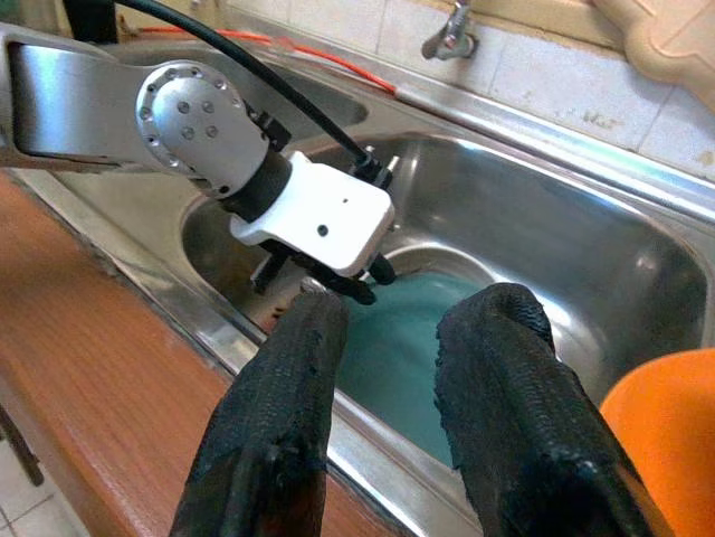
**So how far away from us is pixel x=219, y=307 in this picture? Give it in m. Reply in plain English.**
From where the picture was taken, pixel x=219, y=307 is about 0.259 metres away.

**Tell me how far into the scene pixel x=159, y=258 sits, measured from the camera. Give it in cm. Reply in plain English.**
Seen from the camera, pixel x=159, y=258 lies at a depth of 28.3 centimetres.

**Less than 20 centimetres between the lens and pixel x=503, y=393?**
Yes

